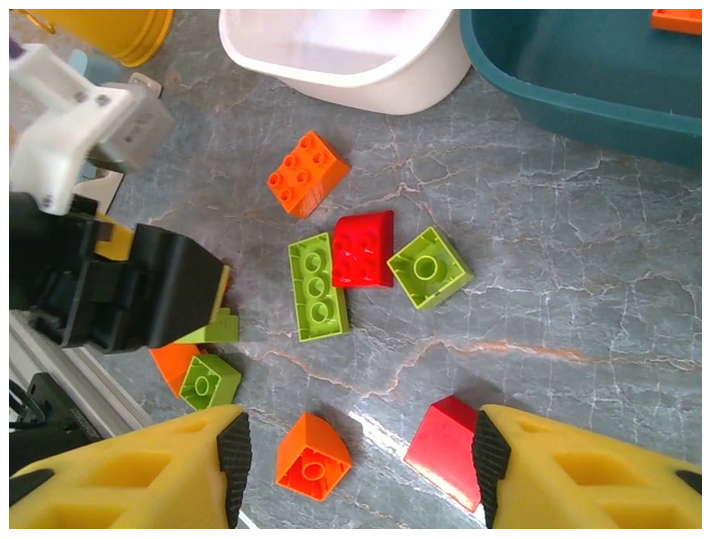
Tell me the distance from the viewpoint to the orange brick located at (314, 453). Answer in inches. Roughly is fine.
9

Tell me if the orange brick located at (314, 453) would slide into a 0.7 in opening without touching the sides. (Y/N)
N.

